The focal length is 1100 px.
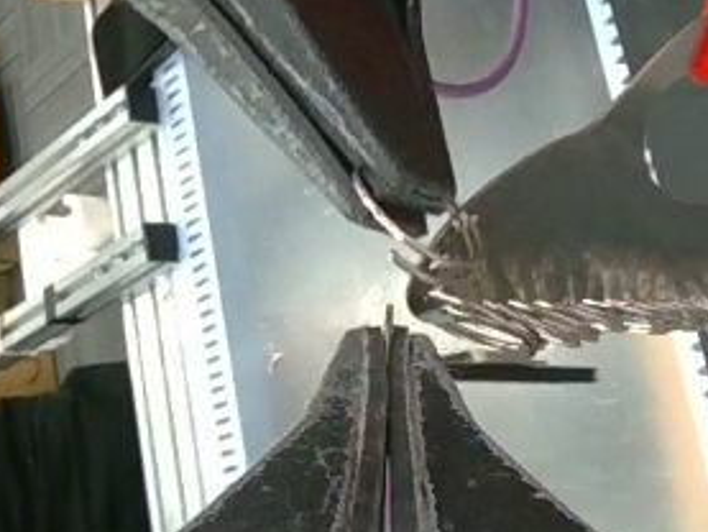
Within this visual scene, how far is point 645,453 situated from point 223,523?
18.13 inches

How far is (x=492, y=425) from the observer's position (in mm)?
587

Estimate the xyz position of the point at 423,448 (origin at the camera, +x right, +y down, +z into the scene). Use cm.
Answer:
(0.6, 1.6, 10.0)

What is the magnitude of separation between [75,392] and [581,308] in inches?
42.85

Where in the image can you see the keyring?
(604, 264)

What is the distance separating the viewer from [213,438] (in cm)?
77.3

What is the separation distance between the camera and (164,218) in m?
0.823

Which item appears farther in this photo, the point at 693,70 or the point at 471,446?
the point at 693,70

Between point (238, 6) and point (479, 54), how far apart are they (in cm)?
46.9

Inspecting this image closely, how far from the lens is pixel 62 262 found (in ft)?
3.022

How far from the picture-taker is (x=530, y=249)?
160 millimetres

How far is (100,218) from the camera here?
0.882 m

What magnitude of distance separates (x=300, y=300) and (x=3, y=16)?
2.410 m

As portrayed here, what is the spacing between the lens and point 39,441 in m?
1.167

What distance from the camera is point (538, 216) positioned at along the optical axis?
0.522ft

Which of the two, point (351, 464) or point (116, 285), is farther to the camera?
point (116, 285)

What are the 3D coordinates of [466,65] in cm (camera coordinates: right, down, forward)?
(6.3, -11.1, 60.4)
